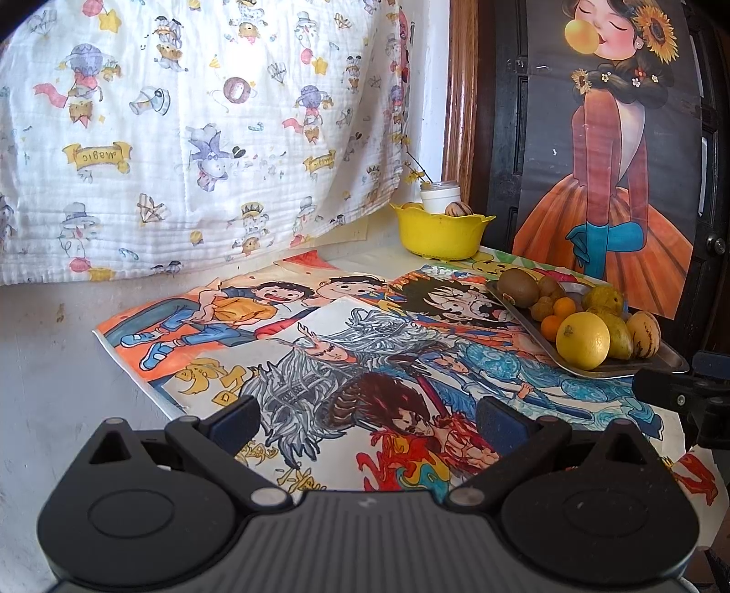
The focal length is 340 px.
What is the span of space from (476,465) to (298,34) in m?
0.52

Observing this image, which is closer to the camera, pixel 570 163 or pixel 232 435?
pixel 232 435

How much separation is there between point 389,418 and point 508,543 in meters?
0.15

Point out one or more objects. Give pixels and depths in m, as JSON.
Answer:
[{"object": "drawing-covered bench", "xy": [221, 361], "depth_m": 0.234}]

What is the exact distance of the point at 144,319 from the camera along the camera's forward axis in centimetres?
28.8

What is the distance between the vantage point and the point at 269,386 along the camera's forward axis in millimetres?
215

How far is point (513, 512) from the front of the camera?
5.1 centimetres

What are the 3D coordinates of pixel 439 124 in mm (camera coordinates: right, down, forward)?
(178, -478, 730)

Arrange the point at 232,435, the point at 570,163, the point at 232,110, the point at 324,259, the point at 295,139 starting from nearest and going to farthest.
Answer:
the point at 232,435, the point at 232,110, the point at 295,139, the point at 324,259, the point at 570,163

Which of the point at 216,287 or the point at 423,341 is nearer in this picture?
the point at 423,341

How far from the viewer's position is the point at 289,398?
0.21 metres

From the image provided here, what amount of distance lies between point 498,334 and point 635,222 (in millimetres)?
784

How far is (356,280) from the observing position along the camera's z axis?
502 millimetres

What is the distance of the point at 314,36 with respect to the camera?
1.148 ft

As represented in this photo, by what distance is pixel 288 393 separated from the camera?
0.21 m

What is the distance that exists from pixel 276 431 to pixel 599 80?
1136mm

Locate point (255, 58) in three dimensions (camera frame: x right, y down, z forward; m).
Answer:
(-0.132, -0.303, 0.295)

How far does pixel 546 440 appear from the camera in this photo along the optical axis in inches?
3.06
